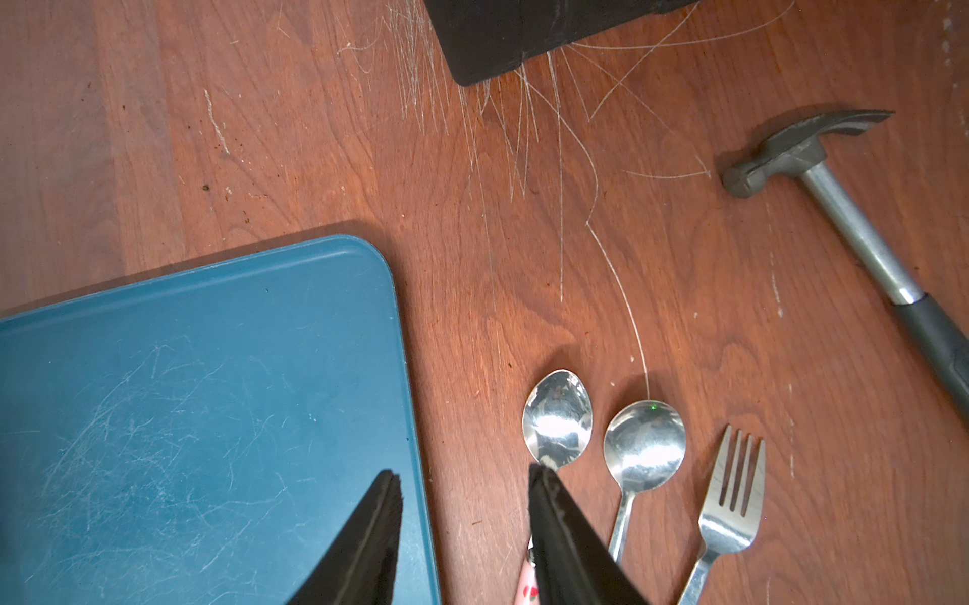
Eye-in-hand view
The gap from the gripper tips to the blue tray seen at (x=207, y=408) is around 22 centimeters.
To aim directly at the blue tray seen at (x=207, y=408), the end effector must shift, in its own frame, down.
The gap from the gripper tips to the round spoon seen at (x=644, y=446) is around 11 centimeters.
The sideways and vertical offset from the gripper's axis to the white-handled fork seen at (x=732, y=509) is 12 centimeters to the right and 7 centimeters down.
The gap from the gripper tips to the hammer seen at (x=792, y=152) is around 21 centimeters.
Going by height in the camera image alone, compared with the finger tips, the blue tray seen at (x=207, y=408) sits higher.
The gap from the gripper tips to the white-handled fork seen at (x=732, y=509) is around 15 centimeters.
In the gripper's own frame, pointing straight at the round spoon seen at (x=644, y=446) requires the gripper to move down.
